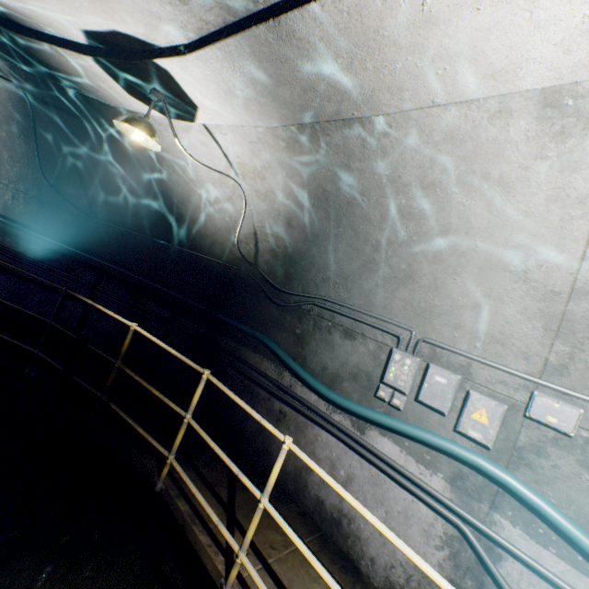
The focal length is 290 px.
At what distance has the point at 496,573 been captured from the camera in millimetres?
2346

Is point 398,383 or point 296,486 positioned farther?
point 296,486

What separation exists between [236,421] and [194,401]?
152 centimetres

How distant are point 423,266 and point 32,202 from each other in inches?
270

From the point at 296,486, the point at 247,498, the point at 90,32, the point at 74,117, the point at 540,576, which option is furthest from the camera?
the point at 74,117

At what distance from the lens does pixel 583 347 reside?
7.27ft

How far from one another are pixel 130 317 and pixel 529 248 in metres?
5.91

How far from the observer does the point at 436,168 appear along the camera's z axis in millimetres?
2322

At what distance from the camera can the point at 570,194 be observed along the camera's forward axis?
74.1 inches

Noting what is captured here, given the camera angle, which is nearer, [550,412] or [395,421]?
[550,412]

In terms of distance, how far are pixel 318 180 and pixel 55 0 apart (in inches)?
95.3

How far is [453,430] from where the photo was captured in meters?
2.85

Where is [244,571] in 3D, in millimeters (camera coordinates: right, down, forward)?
(-429, 2366, 2520)

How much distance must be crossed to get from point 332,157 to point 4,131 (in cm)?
609

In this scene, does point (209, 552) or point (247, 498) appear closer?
point (209, 552)

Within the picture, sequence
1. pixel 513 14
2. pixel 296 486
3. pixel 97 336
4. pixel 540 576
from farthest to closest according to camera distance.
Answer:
1. pixel 97 336
2. pixel 296 486
3. pixel 540 576
4. pixel 513 14

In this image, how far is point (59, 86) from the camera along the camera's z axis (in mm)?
4098

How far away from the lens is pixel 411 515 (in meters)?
2.89

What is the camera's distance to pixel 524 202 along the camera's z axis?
2.08 m

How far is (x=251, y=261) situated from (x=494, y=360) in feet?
11.0

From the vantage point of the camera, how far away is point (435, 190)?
246 centimetres

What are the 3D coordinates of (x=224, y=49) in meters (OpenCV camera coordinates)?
(-0.50, -1.74, 2.09)

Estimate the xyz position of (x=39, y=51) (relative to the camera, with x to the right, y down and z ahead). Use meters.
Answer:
(-2.79, -2.66, 3.21)
